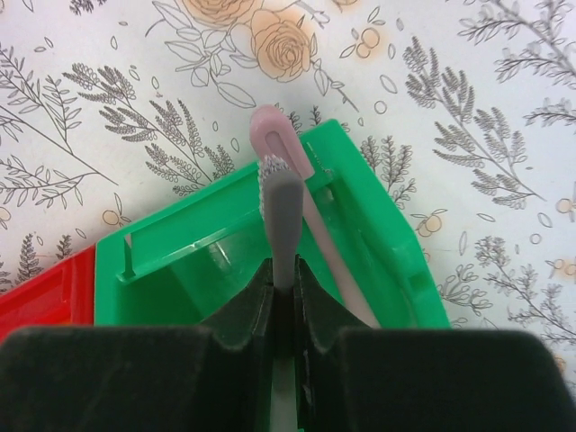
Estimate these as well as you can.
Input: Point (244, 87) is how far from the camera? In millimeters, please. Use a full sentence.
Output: Measured from the camera, point (244, 87) is 171 millimeters away.
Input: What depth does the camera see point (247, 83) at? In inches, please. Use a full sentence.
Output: The depth of point (247, 83) is 6.7 inches.
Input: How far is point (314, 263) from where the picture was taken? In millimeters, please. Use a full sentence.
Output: The camera is separated from point (314, 263) by 173 millimeters.
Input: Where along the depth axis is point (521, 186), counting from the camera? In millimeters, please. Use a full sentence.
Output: Looking through the camera, point (521, 186) is about 188 millimeters away.
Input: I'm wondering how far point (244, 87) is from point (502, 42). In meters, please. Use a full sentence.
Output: The estimated distance from point (244, 87) to point (502, 42) is 0.126 meters.
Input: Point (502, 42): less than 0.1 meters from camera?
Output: no
